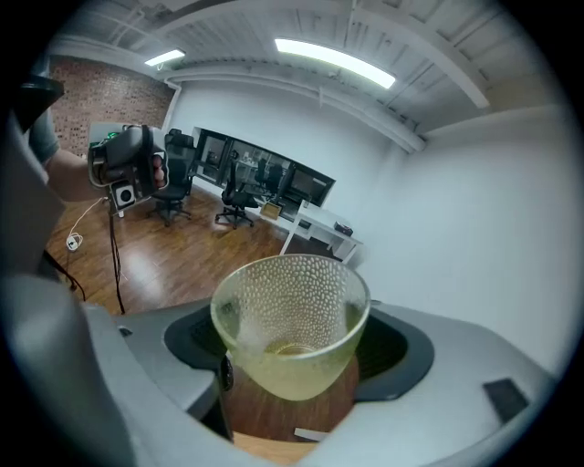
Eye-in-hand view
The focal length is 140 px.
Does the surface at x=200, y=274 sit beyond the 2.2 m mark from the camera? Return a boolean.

False

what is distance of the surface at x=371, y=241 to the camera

~1.7 m.

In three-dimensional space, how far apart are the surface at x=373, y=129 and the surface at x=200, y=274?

~3.0 m.

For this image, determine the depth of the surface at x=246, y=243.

~1.8 m.

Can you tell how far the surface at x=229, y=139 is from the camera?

~2.4 m.

